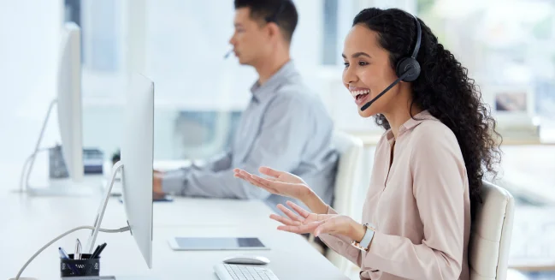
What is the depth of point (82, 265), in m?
2.592
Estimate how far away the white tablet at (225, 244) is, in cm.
302.1
